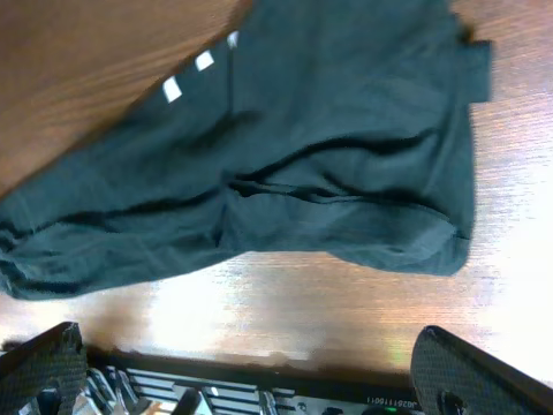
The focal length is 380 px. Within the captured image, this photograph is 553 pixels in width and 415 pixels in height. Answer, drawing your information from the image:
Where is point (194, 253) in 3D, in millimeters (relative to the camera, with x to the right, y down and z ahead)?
(-84, 46, 374)

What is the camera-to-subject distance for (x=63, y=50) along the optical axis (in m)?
0.33

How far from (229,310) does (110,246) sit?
0.16 meters

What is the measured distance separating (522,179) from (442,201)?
4.9cm

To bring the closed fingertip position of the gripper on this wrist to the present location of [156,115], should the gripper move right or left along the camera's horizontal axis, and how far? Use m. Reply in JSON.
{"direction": "left", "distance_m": 0.101}

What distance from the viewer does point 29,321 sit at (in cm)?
58.1

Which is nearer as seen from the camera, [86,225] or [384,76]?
[384,76]

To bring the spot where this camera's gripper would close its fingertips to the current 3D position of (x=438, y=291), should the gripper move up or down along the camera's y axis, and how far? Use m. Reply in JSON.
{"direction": "down", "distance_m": 0.034}

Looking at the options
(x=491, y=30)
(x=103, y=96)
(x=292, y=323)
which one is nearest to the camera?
(x=491, y=30)

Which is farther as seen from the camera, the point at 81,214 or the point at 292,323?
the point at 81,214

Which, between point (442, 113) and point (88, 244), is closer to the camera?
point (442, 113)

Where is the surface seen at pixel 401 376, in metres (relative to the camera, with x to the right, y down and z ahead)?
(0.119, 0.162, 0.367)

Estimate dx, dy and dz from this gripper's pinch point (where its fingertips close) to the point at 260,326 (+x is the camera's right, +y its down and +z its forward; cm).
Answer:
(-1.0, 9.4, 30.8)

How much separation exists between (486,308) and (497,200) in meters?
0.09

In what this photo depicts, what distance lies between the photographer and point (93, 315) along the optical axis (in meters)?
0.51

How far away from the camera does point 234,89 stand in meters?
0.29

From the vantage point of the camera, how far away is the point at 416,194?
276mm

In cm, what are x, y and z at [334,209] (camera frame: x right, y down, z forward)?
(4.4, 0.1, 29.4)

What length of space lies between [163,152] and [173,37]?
10.0 cm

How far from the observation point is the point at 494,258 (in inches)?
11.28

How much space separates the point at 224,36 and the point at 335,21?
8.4 cm

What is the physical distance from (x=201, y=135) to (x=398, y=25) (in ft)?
0.56

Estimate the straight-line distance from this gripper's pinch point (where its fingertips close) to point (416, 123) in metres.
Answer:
0.21

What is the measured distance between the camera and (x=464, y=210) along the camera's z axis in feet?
0.91

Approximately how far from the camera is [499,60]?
0.762 ft

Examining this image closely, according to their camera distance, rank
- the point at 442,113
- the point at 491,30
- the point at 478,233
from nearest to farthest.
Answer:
1. the point at 491,30
2. the point at 442,113
3. the point at 478,233

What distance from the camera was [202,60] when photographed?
11.44 inches
